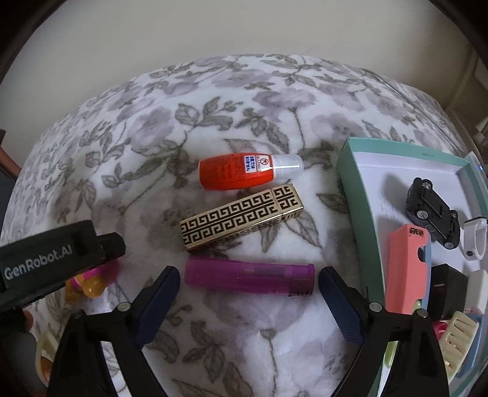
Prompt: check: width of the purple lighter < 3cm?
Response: Yes.

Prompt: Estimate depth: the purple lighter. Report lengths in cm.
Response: The depth is 10.4cm.

